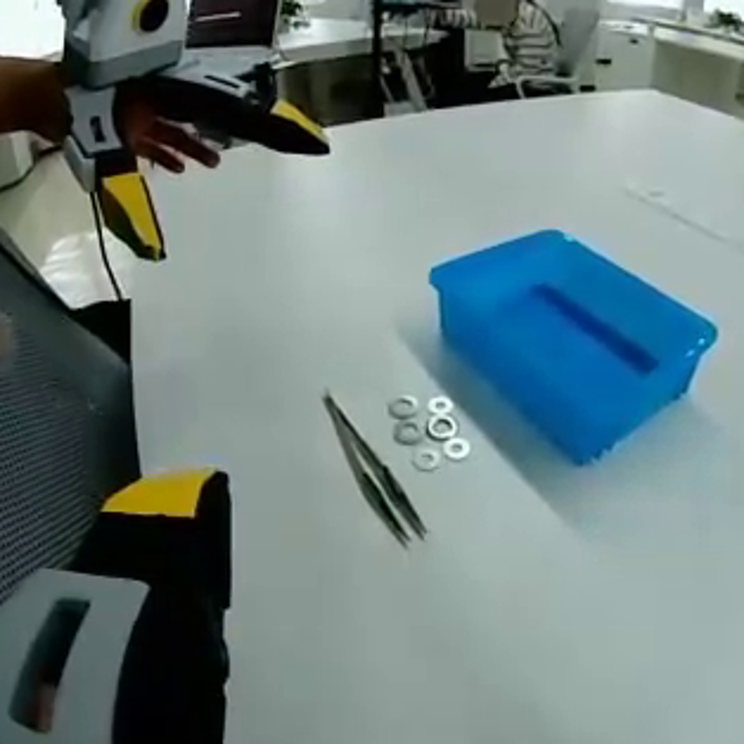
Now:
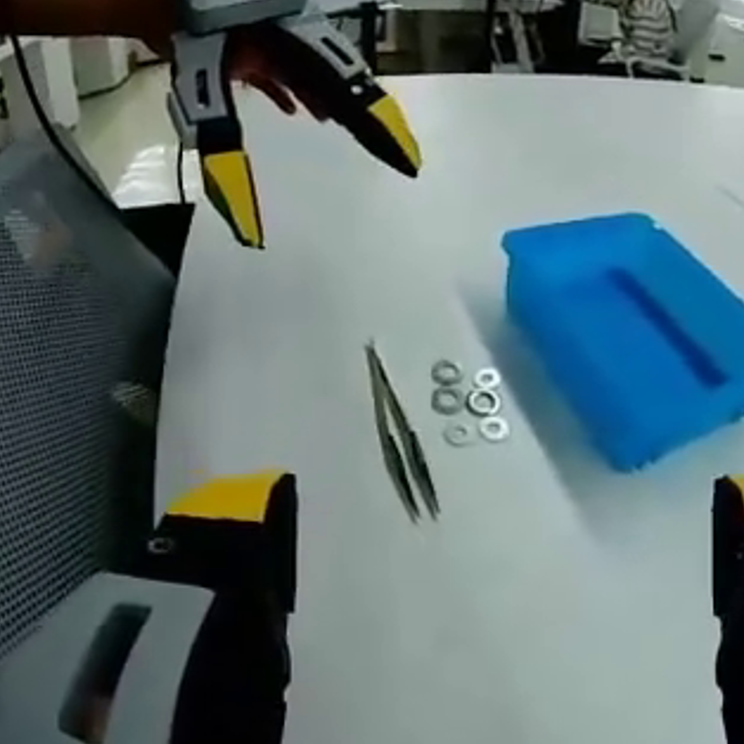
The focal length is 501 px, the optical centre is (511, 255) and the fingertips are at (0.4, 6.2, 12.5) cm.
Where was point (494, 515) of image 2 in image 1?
[472, 526]
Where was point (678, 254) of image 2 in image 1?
[594, 261]
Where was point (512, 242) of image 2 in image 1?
[439, 277]
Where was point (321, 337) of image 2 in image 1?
[277, 396]
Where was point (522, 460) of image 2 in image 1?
[488, 473]
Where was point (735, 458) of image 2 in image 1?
[682, 434]
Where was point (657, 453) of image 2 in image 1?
[611, 442]
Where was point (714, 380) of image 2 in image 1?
[648, 367]
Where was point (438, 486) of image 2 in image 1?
[419, 510]
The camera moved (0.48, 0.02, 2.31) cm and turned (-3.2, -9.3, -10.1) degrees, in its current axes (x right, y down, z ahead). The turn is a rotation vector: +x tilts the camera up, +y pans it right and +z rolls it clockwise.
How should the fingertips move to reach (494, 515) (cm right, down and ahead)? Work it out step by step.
In image 1: (472, 526)
Lens distortion: too large to triangulate
Depth by eye ~ 21.8 cm
Right of the camera ~ -0.8 cm
Down from the camera ~ 12.5 cm
From the fingertips = (right, down, depth) - fingertips = (-0.8, 12.5, 21.8) - (0.4, 6.2, 12.5) = (-1.2, 6.3, 9.3) cm
If I closed now, would that point be between the fingertips? no
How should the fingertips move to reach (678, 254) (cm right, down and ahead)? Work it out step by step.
In image 1: (594, 261)
Lens distortion: small
Corrected for the turn = (594, 261) rotated by (3.2, 9.3, 10.1) degrees = (680, 255)
Shift in x = 680 - 678 = 2 px, too small to triangulate
Depth by eye ~ 33.9 cm
Right of the camera ~ 11.8 cm
Down from the camera ~ -0.1 cm
From the fingertips = (right, down, depth) - fingertips = (11.8, -0.1, 33.9) - (0.4, 6.2, 12.5) = (11.4, -6.3, 21.4) cm
If I closed now, would that point be between the fingertips? no
